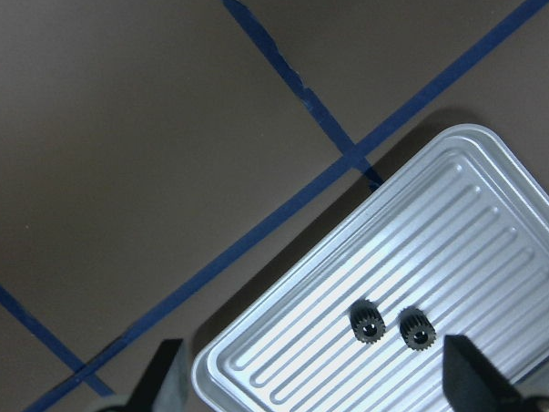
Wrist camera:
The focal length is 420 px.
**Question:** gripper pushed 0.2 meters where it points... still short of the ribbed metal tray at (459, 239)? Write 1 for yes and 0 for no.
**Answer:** 0

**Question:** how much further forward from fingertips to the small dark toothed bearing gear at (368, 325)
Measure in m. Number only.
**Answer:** 0.125

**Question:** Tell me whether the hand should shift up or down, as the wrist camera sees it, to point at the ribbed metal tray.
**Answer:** up

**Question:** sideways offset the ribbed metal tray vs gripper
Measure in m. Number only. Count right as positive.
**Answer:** +0.107

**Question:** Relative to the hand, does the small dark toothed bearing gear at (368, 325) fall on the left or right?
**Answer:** right

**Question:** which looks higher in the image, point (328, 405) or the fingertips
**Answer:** the fingertips

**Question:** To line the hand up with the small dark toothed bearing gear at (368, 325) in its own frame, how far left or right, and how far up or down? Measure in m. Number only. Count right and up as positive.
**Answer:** (+0.048, -0.046)

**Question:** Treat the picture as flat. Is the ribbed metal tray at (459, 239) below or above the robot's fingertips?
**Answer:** above

